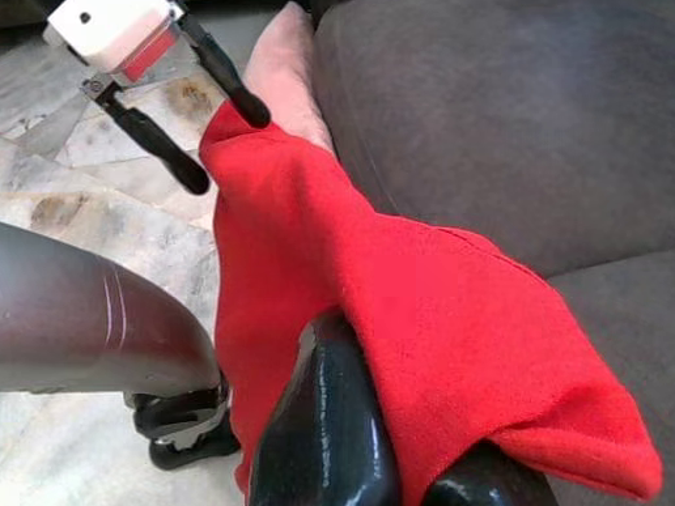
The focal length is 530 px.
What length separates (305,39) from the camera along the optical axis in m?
0.839

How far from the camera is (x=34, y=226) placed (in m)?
1.040

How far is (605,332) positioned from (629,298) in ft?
0.139

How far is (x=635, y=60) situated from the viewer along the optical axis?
603 mm

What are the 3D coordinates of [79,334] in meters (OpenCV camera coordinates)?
(-0.150, 0.047, 0.301)

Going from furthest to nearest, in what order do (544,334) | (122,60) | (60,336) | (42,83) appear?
(42,83), (60,336), (122,60), (544,334)

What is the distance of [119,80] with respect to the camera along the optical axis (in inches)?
9.88

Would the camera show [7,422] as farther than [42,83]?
No

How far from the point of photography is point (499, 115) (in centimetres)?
56.5

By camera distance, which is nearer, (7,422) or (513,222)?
(513,222)

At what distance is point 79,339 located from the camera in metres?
0.302

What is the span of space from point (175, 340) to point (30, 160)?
962 millimetres

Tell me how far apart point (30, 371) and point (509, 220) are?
41.1cm

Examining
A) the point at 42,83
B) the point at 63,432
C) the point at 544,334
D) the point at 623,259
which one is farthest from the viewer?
the point at 42,83

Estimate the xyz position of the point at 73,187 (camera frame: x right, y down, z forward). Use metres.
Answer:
(-0.551, -0.136, 1.094)

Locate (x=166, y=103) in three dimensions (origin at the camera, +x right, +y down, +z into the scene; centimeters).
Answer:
(-39.7, -34.6, 122.7)

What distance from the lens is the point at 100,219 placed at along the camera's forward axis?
1.048m

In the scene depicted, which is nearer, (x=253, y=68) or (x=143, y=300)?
(x=143, y=300)

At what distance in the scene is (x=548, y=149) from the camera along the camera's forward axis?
0.534 meters

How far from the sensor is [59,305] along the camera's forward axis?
288mm

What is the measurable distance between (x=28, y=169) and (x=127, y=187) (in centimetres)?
23.6

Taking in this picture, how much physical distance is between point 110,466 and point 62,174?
2.102ft

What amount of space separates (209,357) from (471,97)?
390 millimetres
